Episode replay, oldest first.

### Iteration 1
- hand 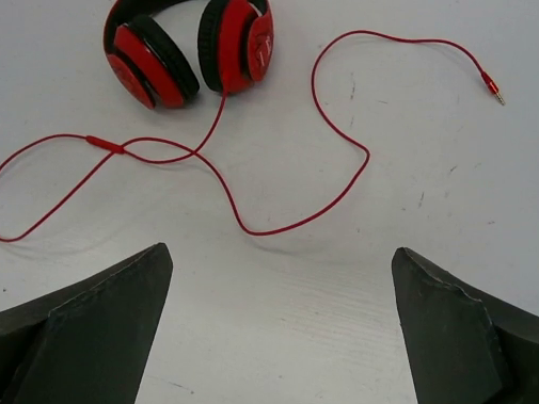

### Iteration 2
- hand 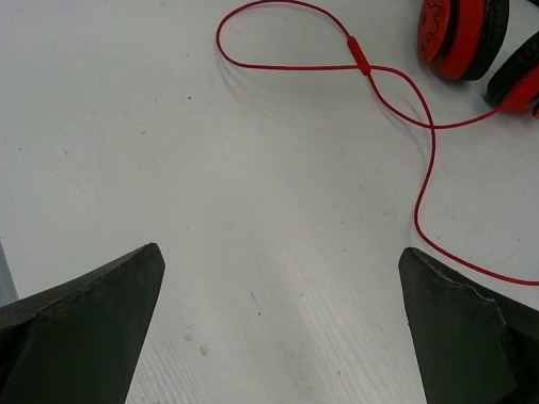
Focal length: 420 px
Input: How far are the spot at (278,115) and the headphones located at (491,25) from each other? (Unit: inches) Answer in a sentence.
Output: Taking depth into account, the spot at (278,115) and the headphones located at (491,25) are 7.4 inches apart.
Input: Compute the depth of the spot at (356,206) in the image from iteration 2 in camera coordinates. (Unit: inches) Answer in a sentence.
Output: The spot at (356,206) in the image from iteration 2 has a depth from the camera of 13.5 inches.
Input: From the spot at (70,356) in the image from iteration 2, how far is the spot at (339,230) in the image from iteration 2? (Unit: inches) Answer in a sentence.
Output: From the spot at (70,356) in the image from iteration 2 to the spot at (339,230) in the image from iteration 2 it is 10.4 inches.
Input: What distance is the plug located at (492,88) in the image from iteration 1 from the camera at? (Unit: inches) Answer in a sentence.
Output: In camera coordinates, the plug located at (492,88) in the image from iteration 1 has a depth of 15.7 inches.
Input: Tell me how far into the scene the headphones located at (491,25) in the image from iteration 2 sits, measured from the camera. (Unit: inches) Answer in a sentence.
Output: The distance between the camera and the headphones located at (491,25) in the image from iteration 2 comes out to 12.5 inches.
